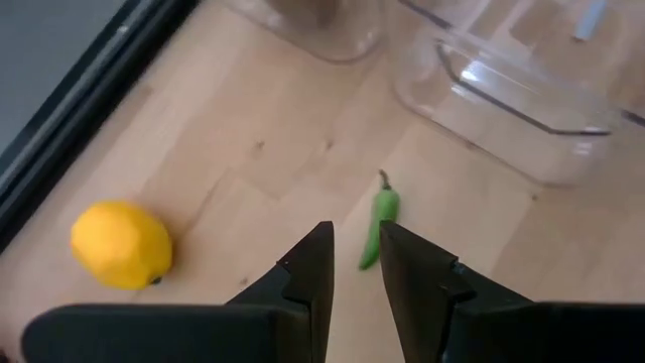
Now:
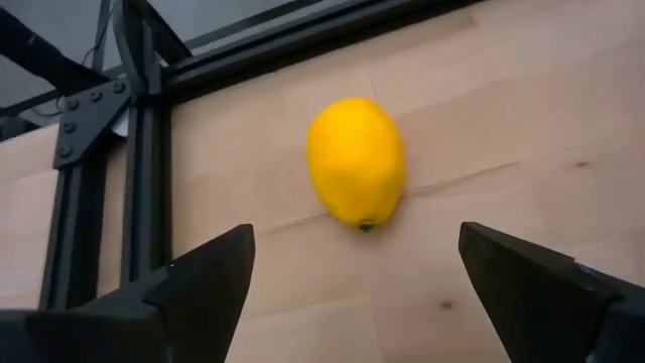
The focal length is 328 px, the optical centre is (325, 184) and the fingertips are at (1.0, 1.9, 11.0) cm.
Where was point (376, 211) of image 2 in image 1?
[152, 268]
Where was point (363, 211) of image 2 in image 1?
[144, 275]
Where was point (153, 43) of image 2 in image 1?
out of view
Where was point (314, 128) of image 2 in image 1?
[76, 243]
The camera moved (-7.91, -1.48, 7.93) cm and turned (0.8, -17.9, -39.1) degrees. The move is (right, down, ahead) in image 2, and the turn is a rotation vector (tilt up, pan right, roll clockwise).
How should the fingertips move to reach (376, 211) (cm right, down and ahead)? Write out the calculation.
Match in image 1: (152, 268)
Lens distortion: small
With the camera's turn undone = (152, 268) rotated by (-0.8, 17.9, 39.1) degrees = (248, 180)
Parallax in x = 248 − 376 = -128 px
Pixels from centre = 248 − 325 = -77 px
Depth = (focal length × move right − pixels from centre × move ahead) / parallax = (328 × (-7.91) − (-77) × 7.93) / (-128) = (-2594.48 − (-610.61)) / (-128) = -1983.87 / (-128) = 15.5 cm
Right of the camera = (x − centre x) × depth / focal length = (376 − 325) × 15.5 / 328 = 2.4 cm
Down from the camera = (y − centre y) × depth / focal length = (211 − 184) × 15.5 / 328 = 1.3 cm
From the fingertips = (right, down, depth) − fingertips = (2.4, 1.3, 15.5) − (1.0, 1.9, 11.0) = (1.4, -0.6, 4.5) cm
Between the fingers? no
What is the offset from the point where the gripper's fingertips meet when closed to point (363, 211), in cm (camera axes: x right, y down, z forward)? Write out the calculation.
Match in image 1: (144, 275)
Lens distortion: small
With the camera's turn undone = (144, 275) rotated by (-0.8, 17.9, 39.1) degrees = (239, 181)
Parallax in x = 239 − 363 = -124 px
Pixels from centre = 239 − 325 = -86 px
Depth = (focal length × move right − pixels from centre × move ahead) / parallax = (328 × (-7.91) − (-86) × 7.93) / (-124) = (-2594.48 − (-681.98)) / (-124) = -1912.5 / (-124) = 15.4 cm
Right of the camera = (x − centre x) × depth / focal length = (363 − 325) × 15.4 / 328 = 1.8 cm
Down from the camera = (y − centre y) × depth / focal length = (211 − 184) × 15.4 / 328 = 1.3 cm
From the fingertips = (right, down, depth) − fingertips = (1.8, 1.3, 15.4) − (1.0, 1.9, 11.0) = (0.8, -0.6, 4.4) cm
Between the fingers? no
